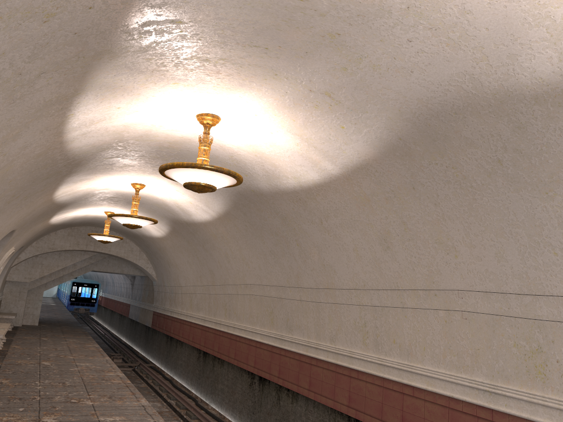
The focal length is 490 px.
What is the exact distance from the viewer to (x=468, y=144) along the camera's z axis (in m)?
4.46

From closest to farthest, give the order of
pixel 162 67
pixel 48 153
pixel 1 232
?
pixel 162 67, pixel 48 153, pixel 1 232

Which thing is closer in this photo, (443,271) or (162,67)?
(162,67)

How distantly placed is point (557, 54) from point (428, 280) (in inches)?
126

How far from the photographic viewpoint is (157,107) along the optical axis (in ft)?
18.3

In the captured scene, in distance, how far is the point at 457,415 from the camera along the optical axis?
5.45m

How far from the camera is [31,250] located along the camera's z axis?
1775cm

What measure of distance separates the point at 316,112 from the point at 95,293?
35778mm

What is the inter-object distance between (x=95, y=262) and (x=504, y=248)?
19196mm

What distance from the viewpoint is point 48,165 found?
657cm

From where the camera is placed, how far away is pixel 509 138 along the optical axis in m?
4.12

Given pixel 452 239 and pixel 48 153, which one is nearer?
pixel 452 239

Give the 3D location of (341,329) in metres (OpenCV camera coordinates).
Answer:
(0.95, 1.88, 7.69)

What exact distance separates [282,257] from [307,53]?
539 cm

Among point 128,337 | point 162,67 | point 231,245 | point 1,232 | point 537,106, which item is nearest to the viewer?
point 537,106

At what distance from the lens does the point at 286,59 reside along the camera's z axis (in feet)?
14.4

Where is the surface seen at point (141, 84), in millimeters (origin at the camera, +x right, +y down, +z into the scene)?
(-1360, -1227, 4740)

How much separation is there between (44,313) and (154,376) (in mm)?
14314

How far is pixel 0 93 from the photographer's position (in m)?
3.34

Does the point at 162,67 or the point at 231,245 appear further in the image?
the point at 231,245

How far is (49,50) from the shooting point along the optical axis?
126 inches

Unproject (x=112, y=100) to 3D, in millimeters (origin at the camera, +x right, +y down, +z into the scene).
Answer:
(-1714, -1127, 4960)

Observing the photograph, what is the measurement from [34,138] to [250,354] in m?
7.20
